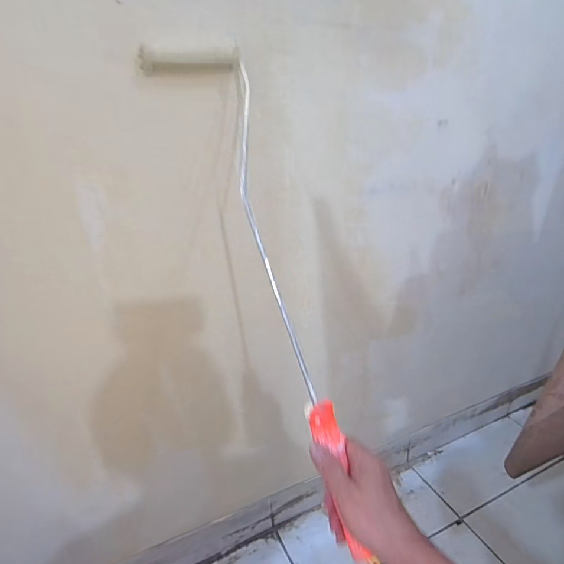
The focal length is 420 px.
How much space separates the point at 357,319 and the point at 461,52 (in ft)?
1.603

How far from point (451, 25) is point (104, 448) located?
87.8 cm

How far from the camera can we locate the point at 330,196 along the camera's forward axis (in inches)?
27.63

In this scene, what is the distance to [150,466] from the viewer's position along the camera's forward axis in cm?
73.6

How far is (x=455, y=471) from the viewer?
1.078 m

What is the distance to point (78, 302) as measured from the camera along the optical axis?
0.600 meters

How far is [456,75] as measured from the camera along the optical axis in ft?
2.383

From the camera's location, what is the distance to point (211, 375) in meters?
0.734

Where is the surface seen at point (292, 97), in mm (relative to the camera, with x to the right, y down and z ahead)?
(20, -253, 626)

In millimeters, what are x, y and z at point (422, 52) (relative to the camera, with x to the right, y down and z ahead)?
(225, -354, 686)

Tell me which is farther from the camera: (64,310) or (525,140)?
(525,140)

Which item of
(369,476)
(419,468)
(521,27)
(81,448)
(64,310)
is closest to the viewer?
(369,476)

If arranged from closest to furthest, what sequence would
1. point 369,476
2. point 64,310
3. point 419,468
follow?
1. point 369,476
2. point 64,310
3. point 419,468

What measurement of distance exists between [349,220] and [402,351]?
0.354 m

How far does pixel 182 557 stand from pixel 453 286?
84.6 centimetres

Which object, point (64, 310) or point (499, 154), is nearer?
point (64, 310)

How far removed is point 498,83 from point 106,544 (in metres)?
1.112

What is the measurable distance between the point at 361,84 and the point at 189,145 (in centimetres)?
27.5

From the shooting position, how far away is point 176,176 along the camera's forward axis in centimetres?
60.1

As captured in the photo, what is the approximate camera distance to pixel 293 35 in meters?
0.599

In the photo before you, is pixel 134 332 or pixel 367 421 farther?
pixel 367 421

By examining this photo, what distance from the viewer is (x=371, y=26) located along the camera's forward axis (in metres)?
0.645

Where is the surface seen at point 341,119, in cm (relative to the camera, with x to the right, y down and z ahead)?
(9.5, -24.1, 66.6)
